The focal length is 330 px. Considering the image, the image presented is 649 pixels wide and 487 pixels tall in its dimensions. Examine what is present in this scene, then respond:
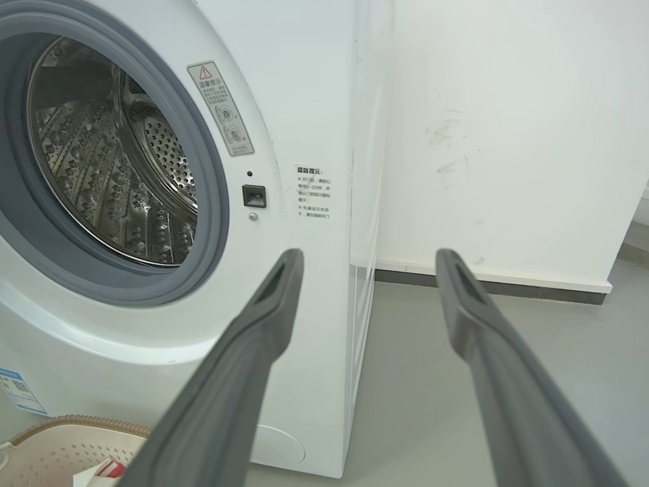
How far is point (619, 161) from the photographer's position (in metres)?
0.718

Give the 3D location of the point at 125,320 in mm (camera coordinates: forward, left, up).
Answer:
(478, 267, -104)

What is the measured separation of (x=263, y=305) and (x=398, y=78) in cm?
80.5

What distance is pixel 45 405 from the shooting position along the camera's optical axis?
61.2 cm

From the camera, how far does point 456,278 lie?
92 mm

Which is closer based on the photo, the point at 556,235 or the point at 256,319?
the point at 256,319

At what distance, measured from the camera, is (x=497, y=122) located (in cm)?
75.8

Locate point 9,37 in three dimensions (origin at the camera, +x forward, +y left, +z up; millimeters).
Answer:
(327, 297, 194)

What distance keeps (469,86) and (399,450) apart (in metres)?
0.786

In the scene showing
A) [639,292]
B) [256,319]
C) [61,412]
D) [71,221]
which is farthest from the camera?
[639,292]

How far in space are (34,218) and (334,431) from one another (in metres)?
0.496

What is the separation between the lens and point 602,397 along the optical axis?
0.626 metres

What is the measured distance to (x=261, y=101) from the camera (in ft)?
0.903

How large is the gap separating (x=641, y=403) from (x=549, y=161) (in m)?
0.574

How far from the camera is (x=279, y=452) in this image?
51.9 centimetres

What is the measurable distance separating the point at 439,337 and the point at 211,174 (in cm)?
69.5

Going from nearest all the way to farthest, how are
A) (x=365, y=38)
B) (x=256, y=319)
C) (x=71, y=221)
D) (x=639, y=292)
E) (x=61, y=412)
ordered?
(x=256, y=319) < (x=365, y=38) < (x=71, y=221) < (x=61, y=412) < (x=639, y=292)

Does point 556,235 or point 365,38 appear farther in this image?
point 556,235

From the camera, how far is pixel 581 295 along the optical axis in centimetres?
88.1

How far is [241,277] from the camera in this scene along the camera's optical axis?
39.4cm

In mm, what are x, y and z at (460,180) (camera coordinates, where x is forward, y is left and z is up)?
(841, -357, 167)

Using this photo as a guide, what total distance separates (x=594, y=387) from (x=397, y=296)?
517 millimetres

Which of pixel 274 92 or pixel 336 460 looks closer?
pixel 274 92
